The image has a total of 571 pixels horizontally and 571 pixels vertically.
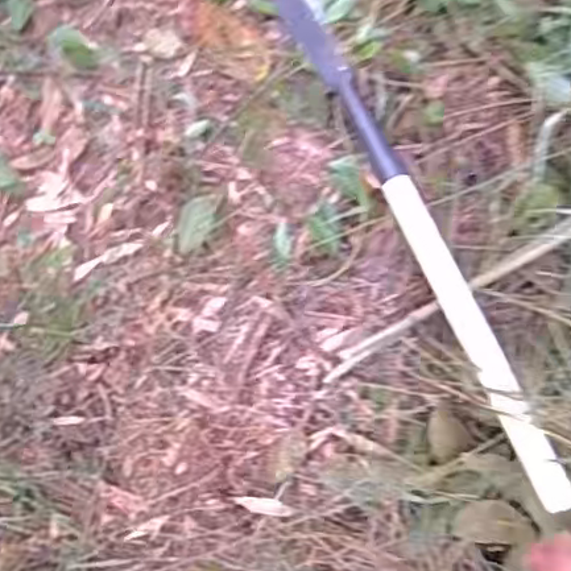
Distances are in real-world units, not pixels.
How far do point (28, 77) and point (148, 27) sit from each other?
0.455 feet

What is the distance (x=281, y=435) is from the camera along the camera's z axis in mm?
824

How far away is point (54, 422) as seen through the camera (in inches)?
32.98

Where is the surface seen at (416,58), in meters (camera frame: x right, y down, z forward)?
(0.136, -0.237, 0.774)

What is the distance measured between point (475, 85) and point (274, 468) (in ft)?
1.506

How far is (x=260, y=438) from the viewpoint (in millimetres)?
832

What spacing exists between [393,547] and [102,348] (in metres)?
0.363

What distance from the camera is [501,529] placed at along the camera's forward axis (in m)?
0.745

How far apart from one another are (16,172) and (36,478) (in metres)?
0.320

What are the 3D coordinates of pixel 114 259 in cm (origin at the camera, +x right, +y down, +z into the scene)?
(-18.0, -3.0, 82.8)

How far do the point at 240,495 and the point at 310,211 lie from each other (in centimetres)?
30.8

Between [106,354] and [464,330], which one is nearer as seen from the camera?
[464,330]

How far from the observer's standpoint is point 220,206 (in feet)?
2.691

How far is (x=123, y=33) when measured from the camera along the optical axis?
0.840 metres

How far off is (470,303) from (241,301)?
0.245 metres

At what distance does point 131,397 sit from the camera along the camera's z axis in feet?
2.773

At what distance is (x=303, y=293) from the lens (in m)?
0.807

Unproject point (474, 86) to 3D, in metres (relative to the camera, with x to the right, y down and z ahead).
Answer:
(0.201, -0.212, 0.790)

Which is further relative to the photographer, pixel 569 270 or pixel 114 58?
pixel 114 58

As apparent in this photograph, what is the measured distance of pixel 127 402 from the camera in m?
0.847
